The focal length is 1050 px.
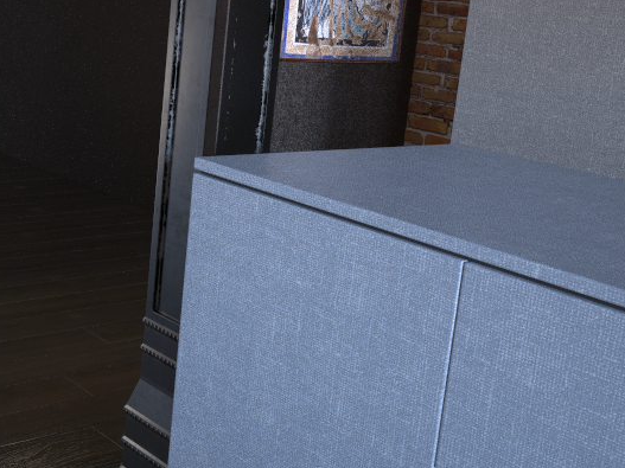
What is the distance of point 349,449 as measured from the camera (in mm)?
1330

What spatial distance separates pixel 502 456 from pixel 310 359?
30 centimetres

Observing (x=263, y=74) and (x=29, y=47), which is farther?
(x=29, y=47)

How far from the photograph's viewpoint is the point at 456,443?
121cm

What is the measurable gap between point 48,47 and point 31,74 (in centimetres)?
22

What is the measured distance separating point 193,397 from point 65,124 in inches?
156

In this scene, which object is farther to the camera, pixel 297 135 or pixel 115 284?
pixel 297 135

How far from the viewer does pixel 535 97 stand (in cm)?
378

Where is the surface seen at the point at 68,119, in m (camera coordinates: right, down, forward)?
(-1.24, -0.58, 5.25)

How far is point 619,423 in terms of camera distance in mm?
1062

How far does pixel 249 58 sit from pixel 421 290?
697mm

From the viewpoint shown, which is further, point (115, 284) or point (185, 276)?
point (115, 284)

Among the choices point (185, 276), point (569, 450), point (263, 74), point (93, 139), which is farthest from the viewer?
point (93, 139)

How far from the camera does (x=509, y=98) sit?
12.7 ft

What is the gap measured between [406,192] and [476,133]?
2631mm

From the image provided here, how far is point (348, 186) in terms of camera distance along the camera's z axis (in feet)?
4.61

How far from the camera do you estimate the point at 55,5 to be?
5.24m

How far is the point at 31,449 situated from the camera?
7.79ft

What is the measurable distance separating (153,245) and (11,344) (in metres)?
1.28

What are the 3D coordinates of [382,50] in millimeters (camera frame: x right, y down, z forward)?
(316, -836, 4800)

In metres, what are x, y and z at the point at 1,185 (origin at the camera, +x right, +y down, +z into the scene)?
(-1.50, -0.23, 4.96)

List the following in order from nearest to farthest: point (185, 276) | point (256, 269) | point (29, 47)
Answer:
point (256, 269) → point (185, 276) → point (29, 47)

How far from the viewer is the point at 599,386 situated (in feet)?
3.52
